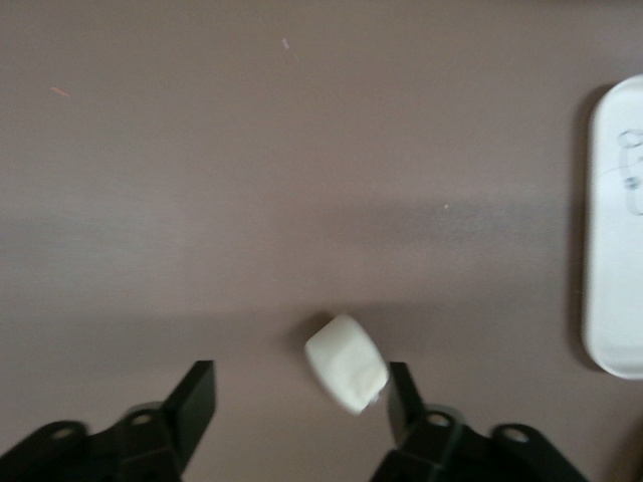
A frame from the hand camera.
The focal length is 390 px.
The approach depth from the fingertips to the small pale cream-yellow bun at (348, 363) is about 9.0 cm.
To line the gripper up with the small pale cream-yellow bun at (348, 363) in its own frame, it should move 2.6 cm to the right and 2.3 cm down.
